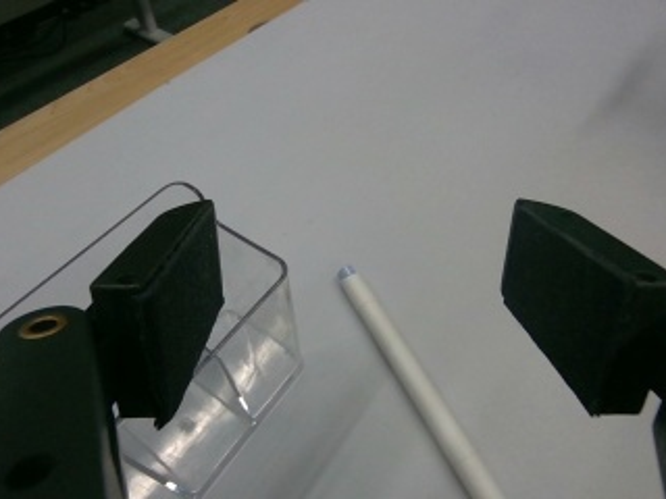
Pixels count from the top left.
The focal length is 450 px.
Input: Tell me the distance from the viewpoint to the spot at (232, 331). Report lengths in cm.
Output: 15.8 cm
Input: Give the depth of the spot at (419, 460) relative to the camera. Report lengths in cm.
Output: 20.9 cm
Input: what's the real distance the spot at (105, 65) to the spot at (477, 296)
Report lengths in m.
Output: 1.801 m
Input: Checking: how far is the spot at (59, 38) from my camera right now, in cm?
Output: 178.4 cm
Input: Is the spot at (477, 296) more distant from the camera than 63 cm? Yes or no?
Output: no
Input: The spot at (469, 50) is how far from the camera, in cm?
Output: 43.5 cm
